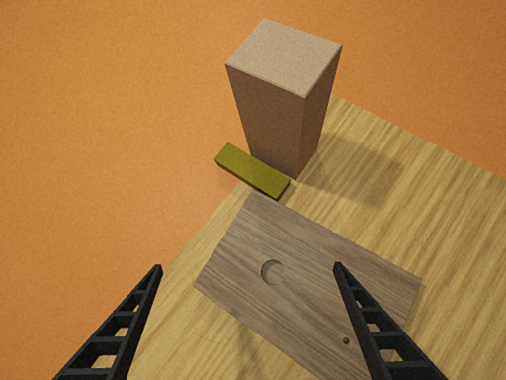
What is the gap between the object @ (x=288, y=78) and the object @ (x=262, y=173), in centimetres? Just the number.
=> 0.4
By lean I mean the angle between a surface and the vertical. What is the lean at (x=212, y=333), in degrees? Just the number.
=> 90
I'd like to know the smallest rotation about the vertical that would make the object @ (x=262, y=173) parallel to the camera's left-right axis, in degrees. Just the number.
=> 36
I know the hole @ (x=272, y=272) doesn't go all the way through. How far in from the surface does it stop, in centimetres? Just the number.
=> 0.9
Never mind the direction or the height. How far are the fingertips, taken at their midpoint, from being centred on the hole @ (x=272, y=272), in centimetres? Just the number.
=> 1.1
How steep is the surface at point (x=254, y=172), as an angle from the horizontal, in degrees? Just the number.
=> 0
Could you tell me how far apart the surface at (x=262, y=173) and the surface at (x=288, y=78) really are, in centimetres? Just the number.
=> 10.6
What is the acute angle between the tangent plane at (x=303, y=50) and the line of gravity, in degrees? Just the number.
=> 90
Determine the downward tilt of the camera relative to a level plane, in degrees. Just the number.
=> 69
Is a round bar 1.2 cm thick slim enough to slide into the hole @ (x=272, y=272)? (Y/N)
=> Y
